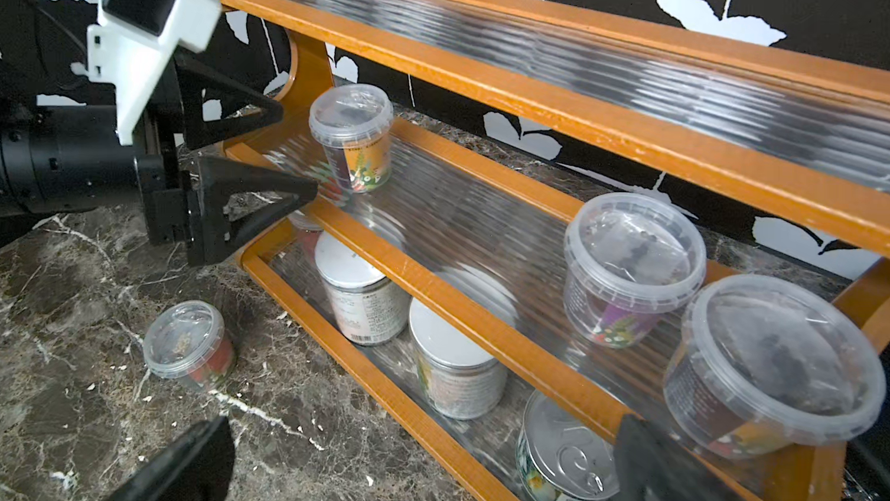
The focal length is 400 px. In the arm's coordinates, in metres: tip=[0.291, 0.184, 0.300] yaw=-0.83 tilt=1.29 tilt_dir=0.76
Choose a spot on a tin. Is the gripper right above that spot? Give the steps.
Tin: pixel (569, 463)
Going straight down, the gripper lands: below the picture
Error right in the picture ~ 0.090 m
Error up in the picture ~ 0.054 m
Picture right, in the arm's axes = (cos(yaw), sin(yaw)) = (cos(-0.83), sin(-0.83)) = (0.675, -0.738)
Picture up, in the arm's axes = (-sin(yaw), cos(yaw)) = (0.738, 0.675)
Move = error right * picture right + error up * picture up = 0.090 * (0.675, -0.738) + 0.054 * (0.738, 0.675) = (0.101, -0.030) m
New position = tip + move = (0.291, 0.184) + (0.101, -0.030) = (0.392, 0.154) m
Distance to move = sqrt(0.101**2 + (-0.030)**2) = 0.105 m
Lined up (within 0.02 m)? 0.105 >= 0.02, so no
